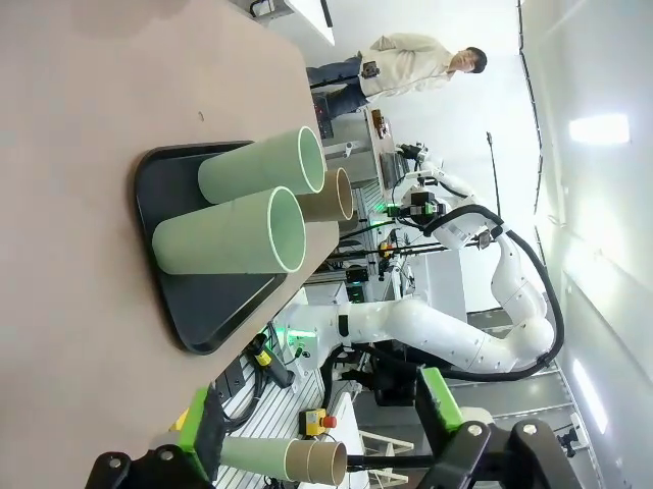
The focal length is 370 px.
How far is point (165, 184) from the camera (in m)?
0.419
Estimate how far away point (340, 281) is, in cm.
250.4
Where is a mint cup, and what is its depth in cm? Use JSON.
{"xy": [287, 160], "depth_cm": 42.6}
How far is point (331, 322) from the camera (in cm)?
95.6
